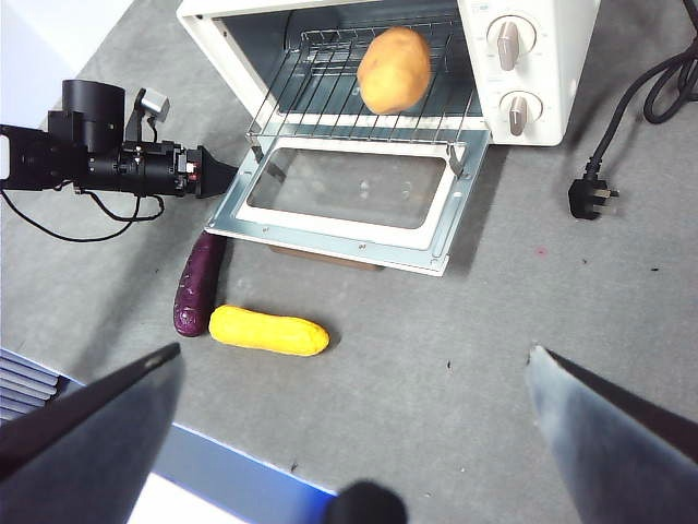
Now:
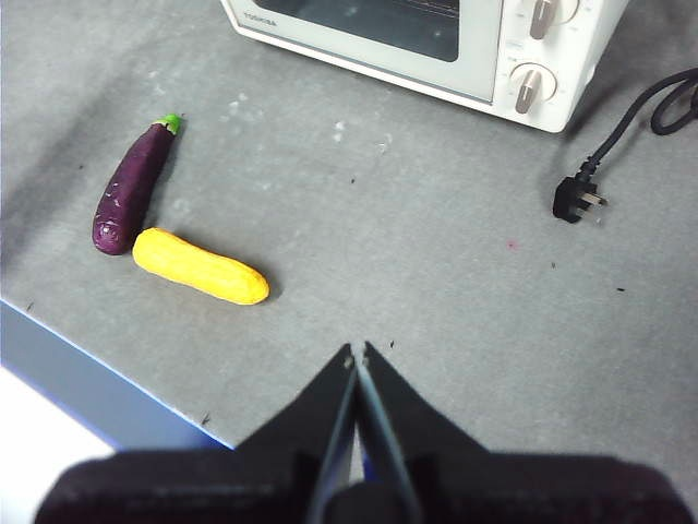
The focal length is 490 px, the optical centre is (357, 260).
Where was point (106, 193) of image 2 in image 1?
[180, 285]
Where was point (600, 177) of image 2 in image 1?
[609, 173]
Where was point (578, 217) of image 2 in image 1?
[596, 213]
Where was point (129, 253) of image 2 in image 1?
[206, 332]
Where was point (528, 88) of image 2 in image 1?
[516, 113]
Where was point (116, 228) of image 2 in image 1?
[192, 312]
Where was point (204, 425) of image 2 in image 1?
[293, 471]
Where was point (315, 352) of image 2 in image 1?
[380, 385]
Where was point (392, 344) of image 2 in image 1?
[448, 364]
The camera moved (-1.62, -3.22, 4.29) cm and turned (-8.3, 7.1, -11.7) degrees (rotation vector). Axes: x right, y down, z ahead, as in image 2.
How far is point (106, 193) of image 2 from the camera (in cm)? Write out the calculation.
In image 1: (180, 285)
Lens distortion: small
Without the rotation = (180, 285) rotated by (8.3, -7.1, 11.7) degrees = (112, 168)
Disparity in y = 168 − 193 = -25 px
Pixels from centre = 168 − 260 = -92 px
Depth = (focal length × move down − pixels from centre × move ahead) ÷ disparity = (490 × (-3.22) − (-92) × 4.29) ÷ (-25) = (-1577.8 − (-394.68)) ÷ (-25) = -1183.12 ÷ (-25) = 47.3 cm
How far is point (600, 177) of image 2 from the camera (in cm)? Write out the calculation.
In image 1: (609, 173)
Lens distortion: small
Without the rotation = (609, 173) rotated by (8.3, -7.1, 11.7) degrees = (561, 151)
Disparity in x = 561 − 600 = -39 px
Pixels from centre = 561 − 357 = 204 px
Depth = (focal length × move right − pixels from centre × move ahead) ÷ disparity = (490 × (-1.62) − 204 × 4.29) ÷ (-39) = (-793.8 − 875.16) ÷ (-39) = -1668.96 ÷ (-39) = 42.8 cm
